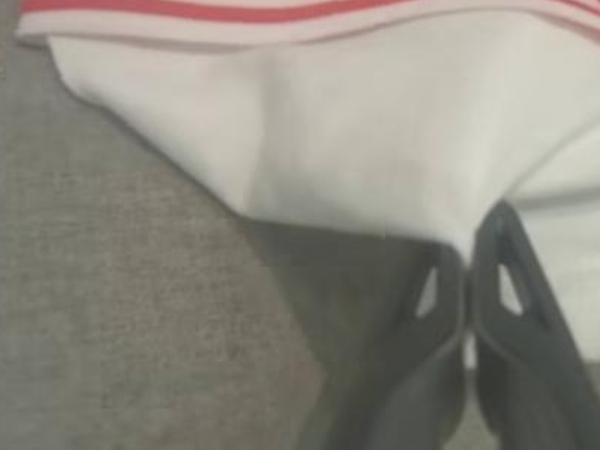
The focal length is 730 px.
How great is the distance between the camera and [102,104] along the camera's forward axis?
5.66 inches

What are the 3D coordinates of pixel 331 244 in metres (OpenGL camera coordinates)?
(0.006, -0.004, -0.138)

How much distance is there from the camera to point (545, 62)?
12.4 cm

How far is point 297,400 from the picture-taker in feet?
0.411

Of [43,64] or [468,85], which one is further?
[43,64]

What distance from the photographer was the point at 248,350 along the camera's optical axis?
12.8 cm

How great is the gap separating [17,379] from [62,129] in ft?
0.144

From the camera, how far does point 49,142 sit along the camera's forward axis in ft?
0.453

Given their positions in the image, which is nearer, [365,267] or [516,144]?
[516,144]

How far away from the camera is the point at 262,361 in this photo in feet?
0.417

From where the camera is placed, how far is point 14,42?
0.146 m

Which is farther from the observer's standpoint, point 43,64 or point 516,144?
point 43,64

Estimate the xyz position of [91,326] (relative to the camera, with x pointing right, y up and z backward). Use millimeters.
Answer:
(-31, -15, -125)

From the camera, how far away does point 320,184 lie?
120 mm

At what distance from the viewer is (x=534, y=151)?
0.376 ft

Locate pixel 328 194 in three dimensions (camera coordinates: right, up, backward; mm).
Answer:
(5, 5, -118)

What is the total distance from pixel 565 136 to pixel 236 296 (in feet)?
0.205

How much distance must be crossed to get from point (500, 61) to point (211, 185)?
5.6 cm

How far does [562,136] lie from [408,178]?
1.26 inches

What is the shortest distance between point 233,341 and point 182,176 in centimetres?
3.2
